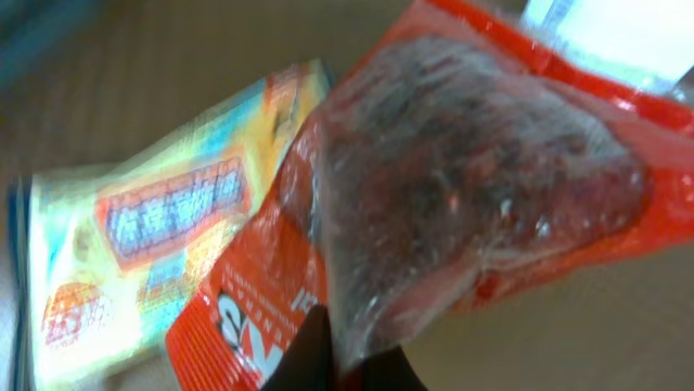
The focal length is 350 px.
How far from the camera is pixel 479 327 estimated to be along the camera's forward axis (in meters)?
0.178

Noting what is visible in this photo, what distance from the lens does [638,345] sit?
163 millimetres

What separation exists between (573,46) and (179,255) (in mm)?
266

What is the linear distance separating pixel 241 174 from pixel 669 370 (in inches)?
9.01

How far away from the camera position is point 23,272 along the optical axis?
199mm

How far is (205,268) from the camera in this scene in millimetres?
187

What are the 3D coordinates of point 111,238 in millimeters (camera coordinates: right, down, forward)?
(-127, 24, 190)

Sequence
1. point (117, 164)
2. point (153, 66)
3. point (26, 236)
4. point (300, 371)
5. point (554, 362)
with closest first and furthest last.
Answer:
1. point (300, 371)
2. point (554, 362)
3. point (26, 236)
4. point (117, 164)
5. point (153, 66)

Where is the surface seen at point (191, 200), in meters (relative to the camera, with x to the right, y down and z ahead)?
(-0.087, 0.004, 0.200)

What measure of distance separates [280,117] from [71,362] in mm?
173

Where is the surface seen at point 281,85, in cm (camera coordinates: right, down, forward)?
(-3.9, -6.7, 21.8)

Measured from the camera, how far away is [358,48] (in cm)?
25.6

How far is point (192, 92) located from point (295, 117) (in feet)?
0.376

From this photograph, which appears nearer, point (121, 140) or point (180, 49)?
point (121, 140)

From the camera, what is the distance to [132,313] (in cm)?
18.4

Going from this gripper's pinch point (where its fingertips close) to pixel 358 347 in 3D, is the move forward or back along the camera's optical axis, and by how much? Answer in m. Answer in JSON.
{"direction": "back", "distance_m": 0.024}

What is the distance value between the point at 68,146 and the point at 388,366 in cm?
31.6

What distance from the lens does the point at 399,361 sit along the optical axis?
0.209 ft

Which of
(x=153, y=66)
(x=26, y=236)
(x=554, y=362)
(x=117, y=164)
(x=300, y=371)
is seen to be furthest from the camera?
(x=153, y=66)

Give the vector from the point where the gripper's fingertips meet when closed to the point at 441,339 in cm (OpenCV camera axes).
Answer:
(5.0, 3.9, 8.5)

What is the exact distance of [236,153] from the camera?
0.207 meters

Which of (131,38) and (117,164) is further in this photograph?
(131,38)

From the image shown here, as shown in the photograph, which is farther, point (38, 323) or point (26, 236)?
point (26, 236)

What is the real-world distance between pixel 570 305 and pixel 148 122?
301mm

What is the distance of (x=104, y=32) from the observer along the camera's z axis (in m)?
0.315

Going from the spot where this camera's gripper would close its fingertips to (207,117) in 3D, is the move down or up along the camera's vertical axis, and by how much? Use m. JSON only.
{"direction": "up", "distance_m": 0.091}

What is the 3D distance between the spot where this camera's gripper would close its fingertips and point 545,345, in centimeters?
13.0
